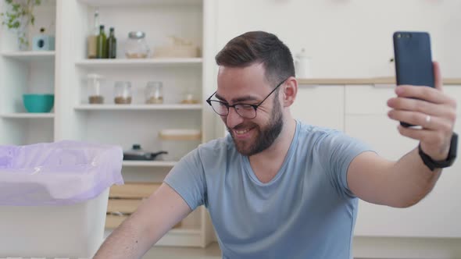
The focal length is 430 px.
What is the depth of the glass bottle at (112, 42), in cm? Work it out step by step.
Edge pixels: (111, 27), (111, 58)
Physical size ≈ 22.3 cm
Size in pixels = 58 - 27 = 31 px
Depth = focal length × physical size / size in pixels = 430 × 22.3 / 31 = 309.3 cm
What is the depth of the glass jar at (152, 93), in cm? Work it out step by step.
Edge pixels: (154, 81), (154, 104)
Physical size ≈ 16.0 cm
Size in pixels = 104 - 81 = 23 px
Depth = focal length × physical size / size in pixels = 430 × 16.0 / 23 = 299.1 cm
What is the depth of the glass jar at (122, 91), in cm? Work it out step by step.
Edge pixels: (122, 81), (122, 104)
Physical size ≈ 16.2 cm
Size in pixels = 104 - 81 = 23 px
Depth = focal length × physical size / size in pixels = 430 × 16.2 / 23 = 302.9 cm
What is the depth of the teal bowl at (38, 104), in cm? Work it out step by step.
Edge pixels: (23, 103), (53, 103)
Physical size ≈ 21.5 cm
Size in pixels = 53 - 23 = 30 px
Depth = focal length × physical size / size in pixels = 430 × 21.5 / 30 = 308.2 cm
